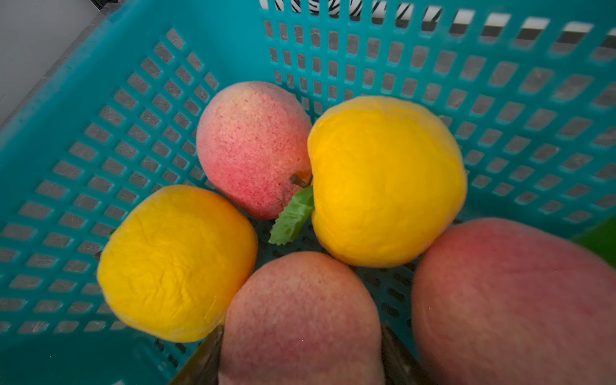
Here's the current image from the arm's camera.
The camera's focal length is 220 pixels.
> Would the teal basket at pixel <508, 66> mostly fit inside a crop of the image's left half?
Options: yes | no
no
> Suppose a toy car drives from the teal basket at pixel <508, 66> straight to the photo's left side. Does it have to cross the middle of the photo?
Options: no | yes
yes
